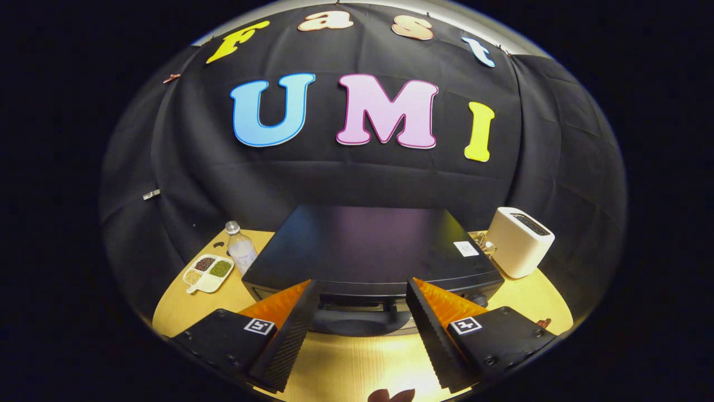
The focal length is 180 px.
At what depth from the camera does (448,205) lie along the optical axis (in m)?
0.713

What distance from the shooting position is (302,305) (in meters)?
0.099

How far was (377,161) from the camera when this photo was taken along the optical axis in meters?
0.617

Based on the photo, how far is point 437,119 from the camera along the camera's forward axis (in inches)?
22.26

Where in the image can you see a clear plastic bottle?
(240,247)

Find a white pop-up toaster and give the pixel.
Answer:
(520, 240)

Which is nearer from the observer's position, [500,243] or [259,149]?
[500,243]

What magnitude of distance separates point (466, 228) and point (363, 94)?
79.3 cm

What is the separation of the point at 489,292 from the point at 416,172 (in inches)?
21.48

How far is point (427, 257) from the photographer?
0.722 ft

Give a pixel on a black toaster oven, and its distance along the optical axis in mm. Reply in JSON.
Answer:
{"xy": [368, 245], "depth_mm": 243}

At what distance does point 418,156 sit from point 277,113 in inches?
21.17

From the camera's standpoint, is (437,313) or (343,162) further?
(343,162)

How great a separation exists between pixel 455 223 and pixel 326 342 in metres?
0.347

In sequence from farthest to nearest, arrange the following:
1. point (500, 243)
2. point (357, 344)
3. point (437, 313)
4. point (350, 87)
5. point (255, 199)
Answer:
point (255, 199) > point (350, 87) > point (500, 243) > point (357, 344) > point (437, 313)

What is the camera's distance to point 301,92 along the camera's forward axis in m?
0.484

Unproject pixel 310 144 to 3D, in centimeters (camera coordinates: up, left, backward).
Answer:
(25.3, 17.9, -57.4)

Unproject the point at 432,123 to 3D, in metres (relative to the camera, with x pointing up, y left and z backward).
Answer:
(0.359, -0.255, -0.572)

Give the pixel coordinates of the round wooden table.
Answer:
(346,363)

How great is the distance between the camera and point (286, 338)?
63 millimetres

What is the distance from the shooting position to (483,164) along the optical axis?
663mm

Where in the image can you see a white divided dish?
[208, 272]
